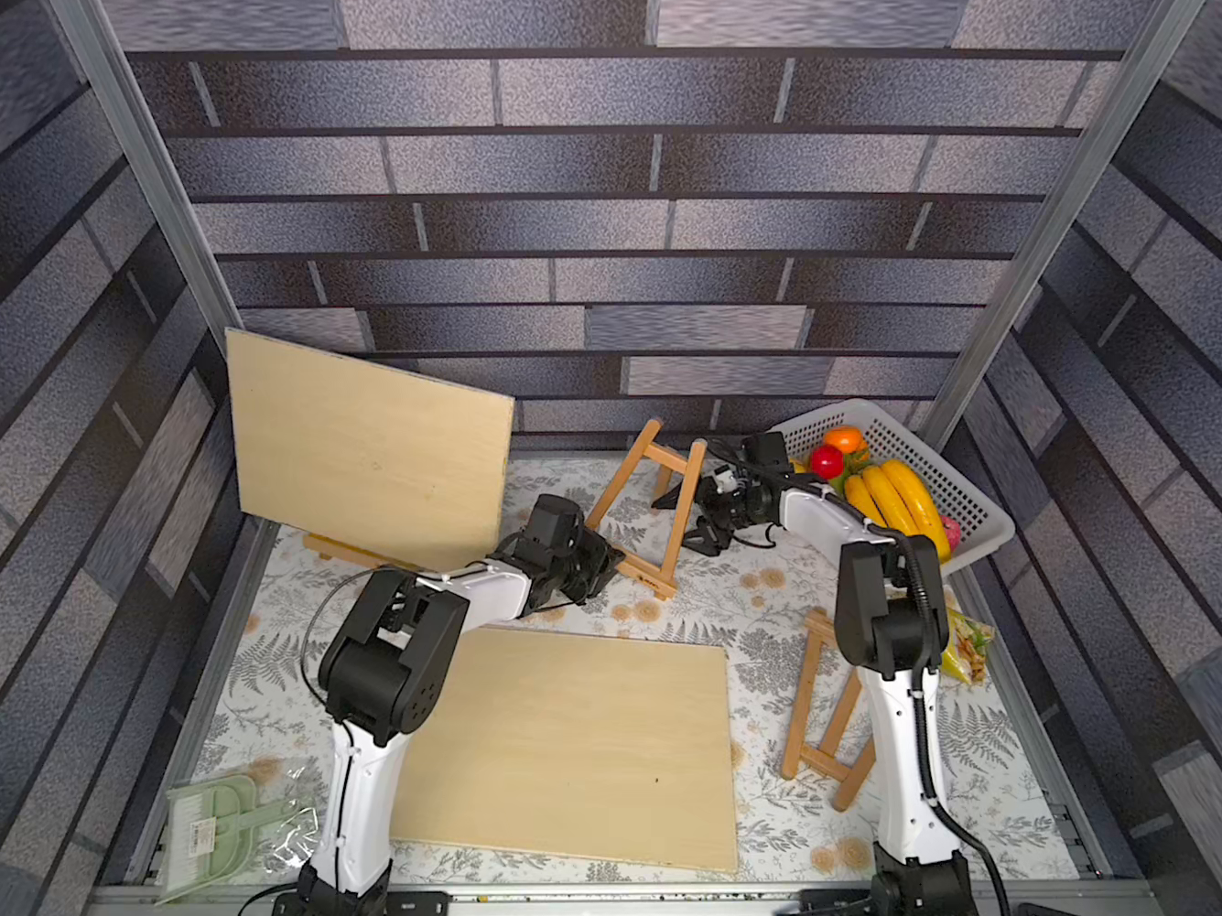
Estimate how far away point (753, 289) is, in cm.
103.1
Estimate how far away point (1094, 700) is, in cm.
86.7
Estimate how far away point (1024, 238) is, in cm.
94.6
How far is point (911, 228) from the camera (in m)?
0.949
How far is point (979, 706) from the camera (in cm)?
93.0
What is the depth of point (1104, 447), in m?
0.844
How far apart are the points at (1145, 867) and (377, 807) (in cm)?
89.8
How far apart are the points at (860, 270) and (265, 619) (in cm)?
105.0
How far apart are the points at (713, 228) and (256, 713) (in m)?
0.942
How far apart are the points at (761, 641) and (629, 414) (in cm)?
47.1
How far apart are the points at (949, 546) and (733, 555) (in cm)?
32.7
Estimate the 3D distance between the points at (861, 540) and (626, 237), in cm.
55.4
